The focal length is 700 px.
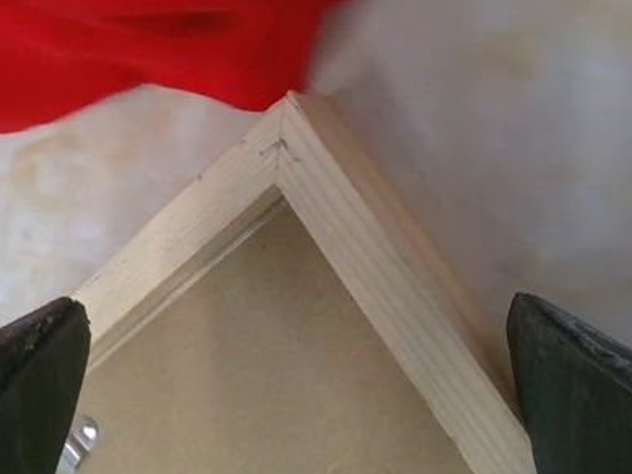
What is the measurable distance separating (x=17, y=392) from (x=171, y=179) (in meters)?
0.090

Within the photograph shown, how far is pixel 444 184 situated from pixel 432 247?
15 millimetres

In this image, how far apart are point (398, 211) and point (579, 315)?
1.76 inches

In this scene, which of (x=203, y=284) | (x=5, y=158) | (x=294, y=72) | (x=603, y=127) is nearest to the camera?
(x=603, y=127)

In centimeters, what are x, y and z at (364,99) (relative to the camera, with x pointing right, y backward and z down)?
(1.1, -16.5, -3.2)

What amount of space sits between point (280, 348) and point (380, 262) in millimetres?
41

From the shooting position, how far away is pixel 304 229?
0.173 metres

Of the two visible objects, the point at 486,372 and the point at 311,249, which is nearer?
the point at 486,372

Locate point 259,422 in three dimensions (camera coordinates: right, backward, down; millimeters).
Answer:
(-15, -187, 49)

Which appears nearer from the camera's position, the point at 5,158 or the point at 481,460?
the point at 481,460

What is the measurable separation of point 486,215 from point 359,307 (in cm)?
3.7

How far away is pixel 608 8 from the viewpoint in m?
0.139

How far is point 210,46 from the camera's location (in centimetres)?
15.6

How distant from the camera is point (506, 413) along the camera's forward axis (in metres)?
0.147

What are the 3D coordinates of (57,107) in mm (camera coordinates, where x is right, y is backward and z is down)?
(-71, -191, -35)

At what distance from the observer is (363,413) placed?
17.2cm

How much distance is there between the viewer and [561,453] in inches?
4.71

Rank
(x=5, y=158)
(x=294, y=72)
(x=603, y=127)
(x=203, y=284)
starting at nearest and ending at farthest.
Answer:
(x=603, y=127) → (x=294, y=72) → (x=203, y=284) → (x=5, y=158)

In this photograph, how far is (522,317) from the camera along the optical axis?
0.140 m

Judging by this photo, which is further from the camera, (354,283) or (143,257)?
(143,257)

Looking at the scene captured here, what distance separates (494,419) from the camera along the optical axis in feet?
0.488

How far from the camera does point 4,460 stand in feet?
0.358

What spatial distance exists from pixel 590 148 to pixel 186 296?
110mm
